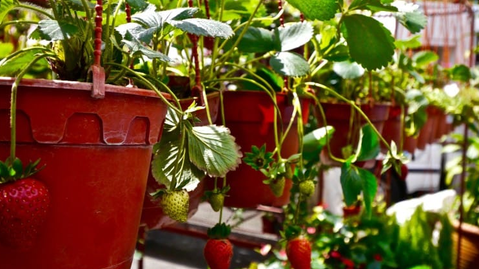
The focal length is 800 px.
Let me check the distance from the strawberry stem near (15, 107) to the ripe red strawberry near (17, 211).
7.1 cm
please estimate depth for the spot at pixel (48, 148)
56.3 cm
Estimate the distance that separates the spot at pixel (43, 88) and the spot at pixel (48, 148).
4.3 cm
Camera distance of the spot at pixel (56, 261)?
56.9 cm
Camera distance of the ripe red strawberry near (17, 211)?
53.1 cm
